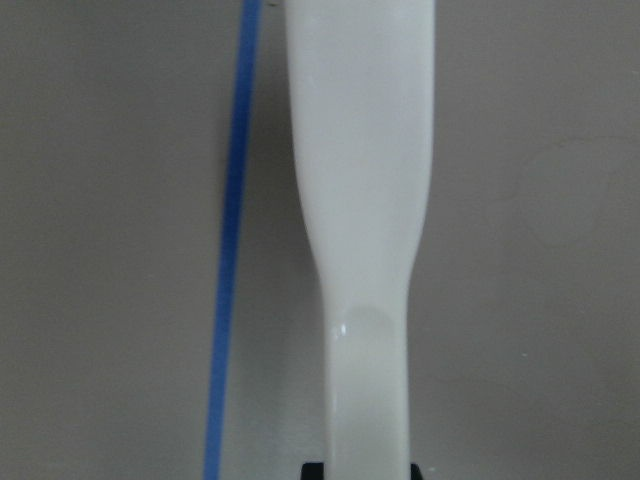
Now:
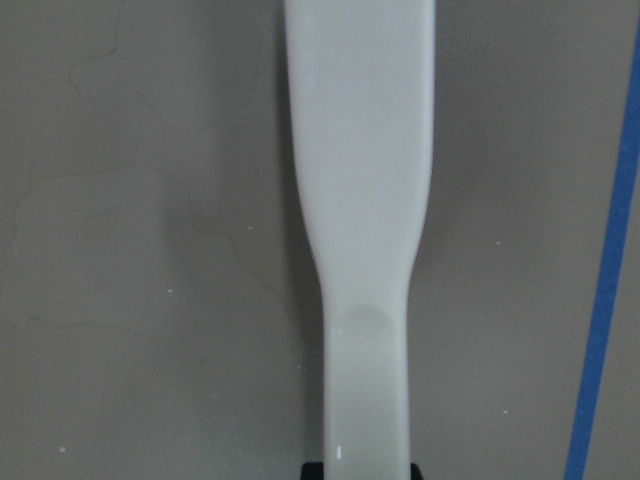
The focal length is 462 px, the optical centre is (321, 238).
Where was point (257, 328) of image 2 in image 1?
[582, 380]
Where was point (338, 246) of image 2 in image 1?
moved
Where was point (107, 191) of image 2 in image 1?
[501, 289]
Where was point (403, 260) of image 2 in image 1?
moved
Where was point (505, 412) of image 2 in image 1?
out of view
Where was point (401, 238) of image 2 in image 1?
moved
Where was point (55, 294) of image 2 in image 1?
[454, 359]
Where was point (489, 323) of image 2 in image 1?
out of view
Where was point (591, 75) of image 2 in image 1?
out of view
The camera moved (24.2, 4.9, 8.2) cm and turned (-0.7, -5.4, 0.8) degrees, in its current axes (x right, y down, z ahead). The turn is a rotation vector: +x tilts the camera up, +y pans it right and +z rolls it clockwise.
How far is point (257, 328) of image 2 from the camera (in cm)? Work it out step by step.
In image 1: (582, 380)
Lens distortion: small
With the camera's turn undone = (582, 380) rotated by (0.7, 5.4, -0.8) degrees = (644, 378)
Shift in x = 644 - 257 = 387 px
Pixels from centre = 644 - 321 = 323 px
Depth = (focal length * move right - pixels from centre * move ahead) / shift = (462 * 24.2 - 323 * 8.2) / 387 = (11180.4 - 2648.6) / 387 = 8531.8 / 387 = 22.0 cm
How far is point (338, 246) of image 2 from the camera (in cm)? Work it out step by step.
In image 1: it moved, so can't triangulate
Depth by eye ≈ 13.1 cm
